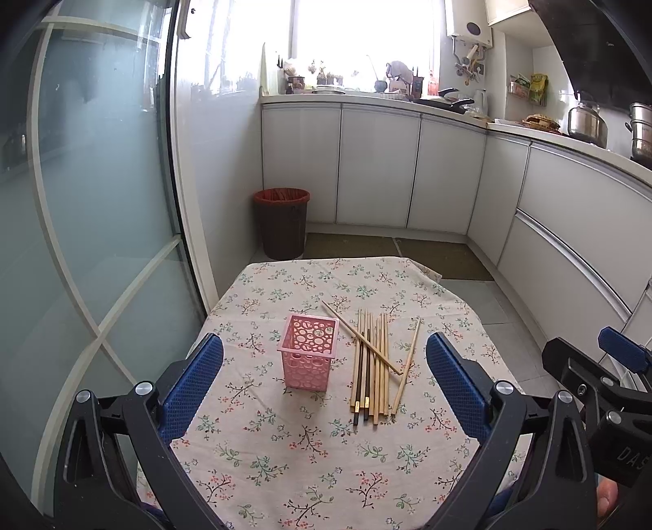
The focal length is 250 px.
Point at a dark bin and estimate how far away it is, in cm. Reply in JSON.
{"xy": [279, 208], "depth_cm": 104.7}
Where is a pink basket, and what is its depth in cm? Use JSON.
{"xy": [309, 341], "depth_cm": 39.7}
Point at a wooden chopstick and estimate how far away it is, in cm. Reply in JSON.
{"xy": [397, 400], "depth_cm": 34.7}
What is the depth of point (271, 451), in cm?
27.5
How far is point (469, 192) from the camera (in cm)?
121.2
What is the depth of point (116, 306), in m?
0.239
